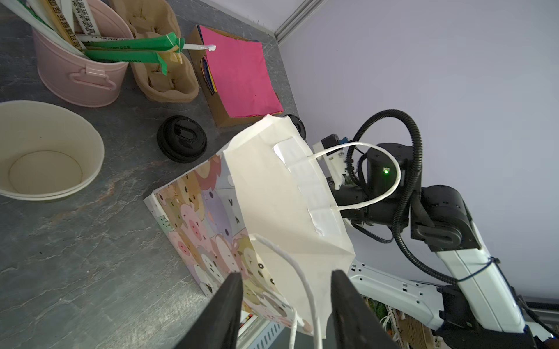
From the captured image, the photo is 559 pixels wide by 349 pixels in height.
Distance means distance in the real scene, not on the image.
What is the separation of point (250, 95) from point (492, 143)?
62.4 centimetres

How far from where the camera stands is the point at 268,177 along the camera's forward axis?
25.9 centimetres

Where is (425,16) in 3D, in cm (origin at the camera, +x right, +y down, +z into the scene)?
(38.7, -39.2, 52.7)

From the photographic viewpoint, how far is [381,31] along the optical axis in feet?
1.93

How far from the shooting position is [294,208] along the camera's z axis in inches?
10.91

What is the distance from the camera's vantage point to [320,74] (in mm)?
716

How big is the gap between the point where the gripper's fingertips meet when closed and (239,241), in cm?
10.4

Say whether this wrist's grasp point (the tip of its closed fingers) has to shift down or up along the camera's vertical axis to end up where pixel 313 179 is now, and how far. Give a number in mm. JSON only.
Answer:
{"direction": "up", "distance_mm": 41}

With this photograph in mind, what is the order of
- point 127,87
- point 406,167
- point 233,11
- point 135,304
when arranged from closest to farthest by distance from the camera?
point 406,167 → point 135,304 → point 127,87 → point 233,11

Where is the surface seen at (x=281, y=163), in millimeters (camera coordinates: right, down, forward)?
(0, -11, 264)

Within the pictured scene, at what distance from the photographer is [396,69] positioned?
0.58 metres

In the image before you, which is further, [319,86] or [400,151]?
[319,86]

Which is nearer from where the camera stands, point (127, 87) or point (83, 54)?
point (83, 54)

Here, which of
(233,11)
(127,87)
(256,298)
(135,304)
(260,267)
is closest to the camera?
(260,267)

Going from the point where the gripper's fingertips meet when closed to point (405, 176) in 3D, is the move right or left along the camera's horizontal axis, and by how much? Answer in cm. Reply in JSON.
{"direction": "right", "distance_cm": 16.1}

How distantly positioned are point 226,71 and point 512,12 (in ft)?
2.18

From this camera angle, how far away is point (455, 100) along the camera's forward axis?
51.8 centimetres

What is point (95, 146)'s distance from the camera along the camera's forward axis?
0.23 m

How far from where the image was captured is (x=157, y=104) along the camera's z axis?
1.286 feet

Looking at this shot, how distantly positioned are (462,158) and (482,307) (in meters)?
0.38

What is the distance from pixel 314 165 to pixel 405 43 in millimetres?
539

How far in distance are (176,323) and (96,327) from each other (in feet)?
0.36

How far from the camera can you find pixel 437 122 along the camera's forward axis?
1.792 ft

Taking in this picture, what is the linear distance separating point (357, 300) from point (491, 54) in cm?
68.9

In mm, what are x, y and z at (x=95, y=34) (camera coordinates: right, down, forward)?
(-264, -182, 277)

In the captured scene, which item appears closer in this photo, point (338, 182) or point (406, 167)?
point (406, 167)

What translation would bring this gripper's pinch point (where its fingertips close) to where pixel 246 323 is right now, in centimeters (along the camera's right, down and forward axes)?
(-7.6, 25.2, 32.2)
